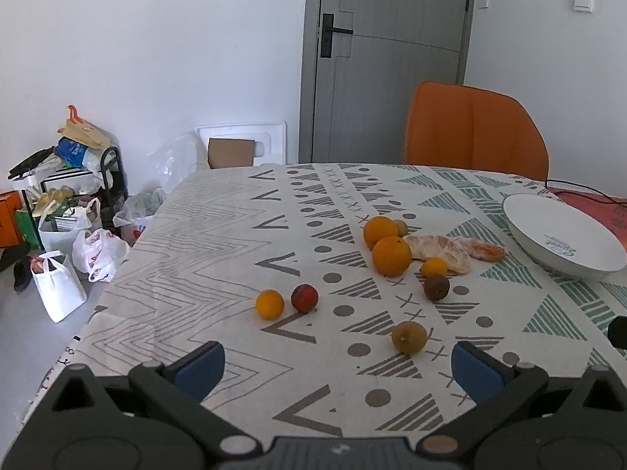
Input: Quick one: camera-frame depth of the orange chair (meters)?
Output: 0.887
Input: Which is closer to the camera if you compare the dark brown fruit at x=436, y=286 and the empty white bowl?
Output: dark brown fruit
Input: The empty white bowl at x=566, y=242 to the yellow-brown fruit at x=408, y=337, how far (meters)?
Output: 0.346
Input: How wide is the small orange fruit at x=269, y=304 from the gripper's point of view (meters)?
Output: 0.025
